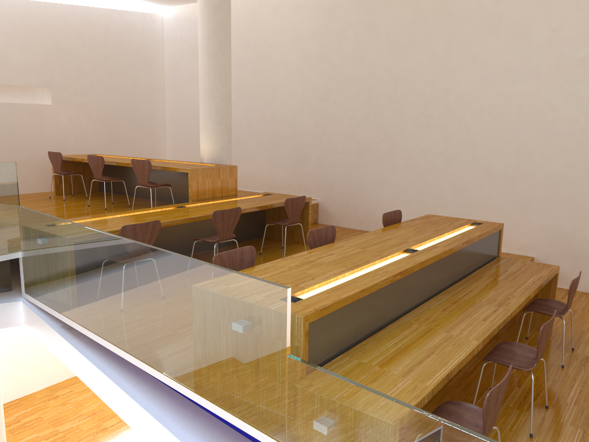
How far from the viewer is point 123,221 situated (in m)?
4.62

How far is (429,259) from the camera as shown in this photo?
3.52 meters

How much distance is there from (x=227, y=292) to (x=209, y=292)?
0.15m

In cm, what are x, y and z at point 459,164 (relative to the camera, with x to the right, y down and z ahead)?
(209, -72, 647)

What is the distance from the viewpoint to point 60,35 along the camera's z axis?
26.6 feet

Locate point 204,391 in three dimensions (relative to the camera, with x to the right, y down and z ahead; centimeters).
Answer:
(-49, 94, 280)

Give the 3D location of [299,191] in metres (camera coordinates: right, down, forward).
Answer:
(0.08, -0.47, 8.11)

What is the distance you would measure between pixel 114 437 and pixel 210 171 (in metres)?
4.19

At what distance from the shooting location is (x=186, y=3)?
8.99 m

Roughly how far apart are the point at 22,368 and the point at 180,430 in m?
6.55

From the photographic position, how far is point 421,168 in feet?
22.3

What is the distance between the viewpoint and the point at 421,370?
2.54 m

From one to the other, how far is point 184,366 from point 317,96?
5542 millimetres

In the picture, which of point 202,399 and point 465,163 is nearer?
point 202,399

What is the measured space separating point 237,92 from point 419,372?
697 centimetres

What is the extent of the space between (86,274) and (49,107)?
555 cm

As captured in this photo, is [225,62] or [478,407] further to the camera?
[225,62]

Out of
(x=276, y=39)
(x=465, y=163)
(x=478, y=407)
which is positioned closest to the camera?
(x=478, y=407)

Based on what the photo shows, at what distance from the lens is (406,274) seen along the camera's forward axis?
325 cm

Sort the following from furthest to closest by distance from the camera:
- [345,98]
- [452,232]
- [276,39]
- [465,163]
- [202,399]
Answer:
[276,39] → [345,98] → [465,163] → [452,232] → [202,399]

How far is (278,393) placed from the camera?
2389 mm

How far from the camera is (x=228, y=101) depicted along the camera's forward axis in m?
6.73
